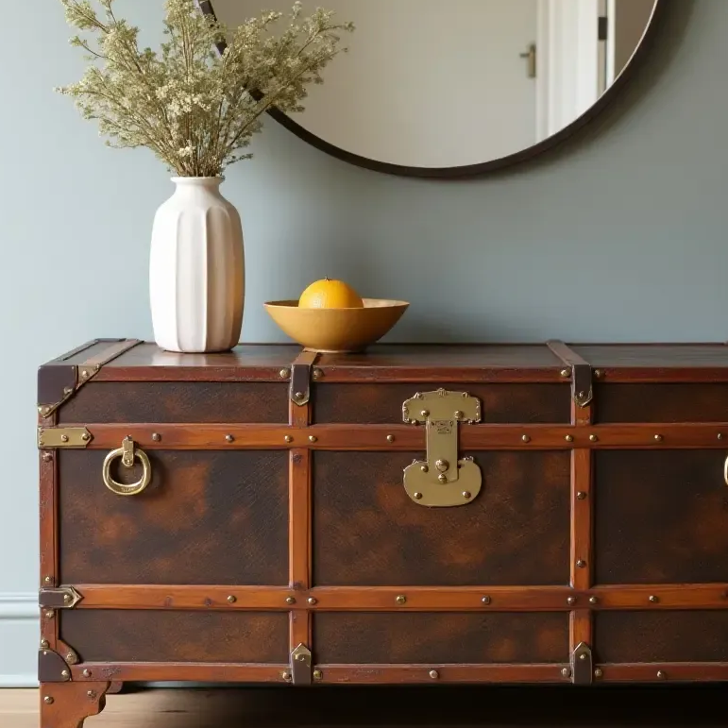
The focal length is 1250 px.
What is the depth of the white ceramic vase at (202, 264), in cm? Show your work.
Endpoints: (197, 177), (196, 353)
True span ≈ 32.6 cm
Apparent span = √((197 − 196)² + (353 − 177)²) = 176 px
Depth = focal length × true span ÷ apparent span = 1250 × 32.6 ÷ 176 = 231.5 cm
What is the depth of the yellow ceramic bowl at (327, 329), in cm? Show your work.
Endpoints: (265, 309), (408, 306)
True span ≈ 26.7 cm
Apparent span = √((408 − 265)² + (309 − 306)²) = 143 px
Depth = focal length × true span ÷ apparent span = 1250 × 26.7 ÷ 143 = 233.4 cm
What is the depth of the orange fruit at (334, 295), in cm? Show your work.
Endpoints: (298, 299), (362, 299)
True span ≈ 11.8 cm
Apparent span = 362 − 298 = 64 px
Depth = focal length × true span ÷ apparent span = 1250 × 11.8 ÷ 64 = 230.5 cm
